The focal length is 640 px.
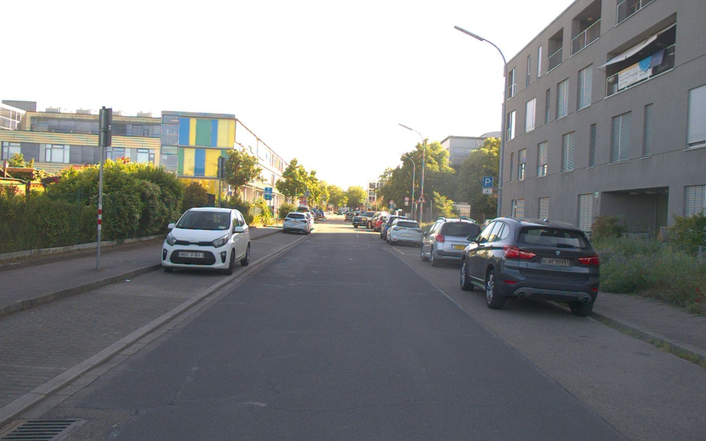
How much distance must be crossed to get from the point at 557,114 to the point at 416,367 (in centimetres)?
4103

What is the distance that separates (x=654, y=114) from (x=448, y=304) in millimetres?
23426

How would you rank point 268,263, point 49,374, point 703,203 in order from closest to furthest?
1. point 49,374
2. point 268,263
3. point 703,203

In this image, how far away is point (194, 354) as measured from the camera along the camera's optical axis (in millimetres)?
7063

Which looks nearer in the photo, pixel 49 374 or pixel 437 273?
pixel 49 374

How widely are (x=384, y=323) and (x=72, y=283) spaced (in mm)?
5694

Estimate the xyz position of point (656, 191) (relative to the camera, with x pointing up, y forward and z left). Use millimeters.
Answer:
(1472, 33357, -15965)

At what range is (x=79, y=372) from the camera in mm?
6120

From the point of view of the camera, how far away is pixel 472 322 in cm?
979

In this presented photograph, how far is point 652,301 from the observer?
41.1 feet

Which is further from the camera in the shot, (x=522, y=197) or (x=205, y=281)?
(x=522, y=197)

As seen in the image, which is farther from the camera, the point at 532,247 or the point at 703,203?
the point at 703,203

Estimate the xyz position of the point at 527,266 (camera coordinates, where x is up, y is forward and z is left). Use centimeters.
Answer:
(-74, 1068, -293)

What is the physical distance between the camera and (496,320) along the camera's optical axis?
10.1 metres

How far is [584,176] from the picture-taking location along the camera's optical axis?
1527 inches

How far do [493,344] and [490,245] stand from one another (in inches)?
162

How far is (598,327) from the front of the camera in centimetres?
1004

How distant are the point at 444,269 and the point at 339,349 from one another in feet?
39.3

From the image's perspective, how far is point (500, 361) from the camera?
282 inches

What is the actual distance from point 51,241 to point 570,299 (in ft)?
37.0

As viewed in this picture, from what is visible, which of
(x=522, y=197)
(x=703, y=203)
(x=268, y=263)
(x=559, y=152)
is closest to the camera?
(x=268, y=263)

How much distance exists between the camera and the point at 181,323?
29.5ft

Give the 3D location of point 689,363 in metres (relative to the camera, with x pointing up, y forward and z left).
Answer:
(-1.68, 7.88, -4.16)
